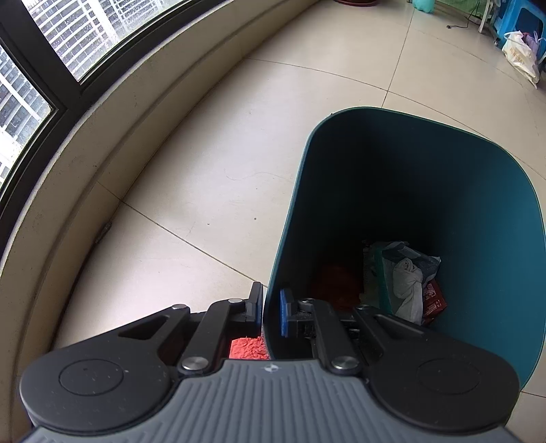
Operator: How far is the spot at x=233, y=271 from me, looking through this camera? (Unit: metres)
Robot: Somewhere near 0.415 metres.
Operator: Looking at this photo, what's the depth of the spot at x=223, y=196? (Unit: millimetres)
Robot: Roughly 472 millimetres from the viewpoint.
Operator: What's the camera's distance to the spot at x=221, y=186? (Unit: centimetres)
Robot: About 48.2 centimetres from the camera.
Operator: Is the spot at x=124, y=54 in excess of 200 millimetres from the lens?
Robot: Yes.
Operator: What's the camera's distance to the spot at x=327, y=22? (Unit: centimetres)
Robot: About 73.4 centimetres.
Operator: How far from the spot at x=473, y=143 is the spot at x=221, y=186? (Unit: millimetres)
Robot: The distance is about 424 millimetres.
